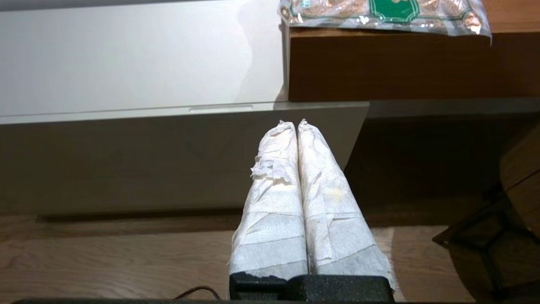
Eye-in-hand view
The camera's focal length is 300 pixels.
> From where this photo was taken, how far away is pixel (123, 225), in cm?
Around 107.7 centimetres
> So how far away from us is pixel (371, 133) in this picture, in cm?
Around 124.2 centimetres
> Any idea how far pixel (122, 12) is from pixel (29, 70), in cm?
Around 24.5 centimetres
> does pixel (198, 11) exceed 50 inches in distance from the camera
No
